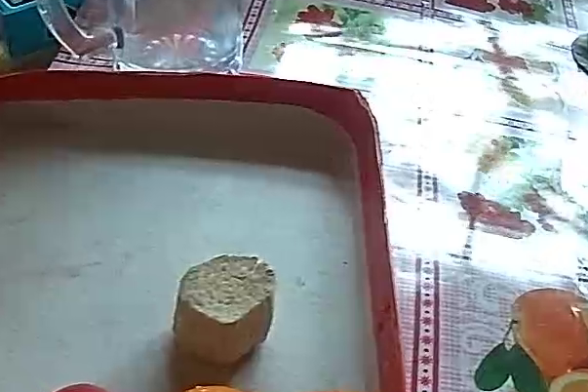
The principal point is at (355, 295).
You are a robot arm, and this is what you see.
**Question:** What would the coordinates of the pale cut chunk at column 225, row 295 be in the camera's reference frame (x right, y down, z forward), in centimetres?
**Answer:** -3.5, 0.5, 19.9

